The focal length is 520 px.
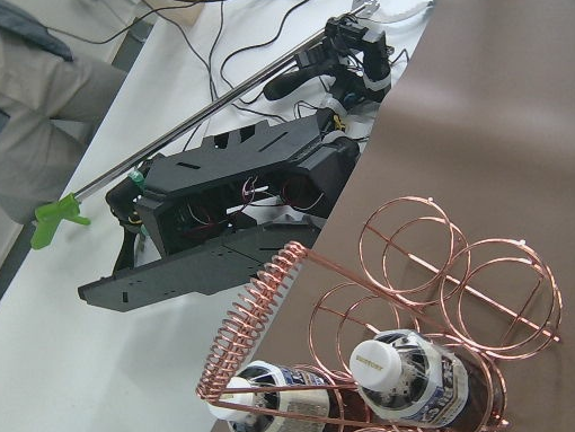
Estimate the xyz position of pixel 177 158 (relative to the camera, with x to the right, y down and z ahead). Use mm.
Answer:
(-153, -80, 739)

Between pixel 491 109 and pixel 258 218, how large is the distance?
377mm

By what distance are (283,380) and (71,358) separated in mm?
671

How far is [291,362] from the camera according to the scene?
0.592 meters

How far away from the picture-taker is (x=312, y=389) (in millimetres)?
396

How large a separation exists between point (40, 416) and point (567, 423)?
83.4 cm

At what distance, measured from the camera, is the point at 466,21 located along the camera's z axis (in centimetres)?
62.2

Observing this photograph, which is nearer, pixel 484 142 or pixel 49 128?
pixel 484 142

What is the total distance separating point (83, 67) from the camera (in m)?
1.294

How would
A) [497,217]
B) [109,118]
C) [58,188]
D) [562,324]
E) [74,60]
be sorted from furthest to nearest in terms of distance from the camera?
1. [58,188]
2. [74,60]
3. [109,118]
4. [497,217]
5. [562,324]

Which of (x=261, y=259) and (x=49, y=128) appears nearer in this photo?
(x=261, y=259)

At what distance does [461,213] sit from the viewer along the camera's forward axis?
1.799 feet

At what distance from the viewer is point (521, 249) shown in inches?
19.87

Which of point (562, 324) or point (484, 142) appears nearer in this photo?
point (562, 324)

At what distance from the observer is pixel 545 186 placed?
513 mm

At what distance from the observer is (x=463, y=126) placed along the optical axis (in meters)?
0.579

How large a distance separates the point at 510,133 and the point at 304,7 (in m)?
0.509

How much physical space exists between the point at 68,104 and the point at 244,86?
0.641 meters

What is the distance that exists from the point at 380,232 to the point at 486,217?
0.380ft

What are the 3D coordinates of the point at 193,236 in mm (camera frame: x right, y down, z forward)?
(-131, 28, 736)

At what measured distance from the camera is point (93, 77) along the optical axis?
1.316 metres

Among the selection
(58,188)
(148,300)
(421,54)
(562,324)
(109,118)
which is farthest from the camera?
(58,188)

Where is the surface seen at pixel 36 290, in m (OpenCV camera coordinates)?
(-0.493, 0.147, 1.051)
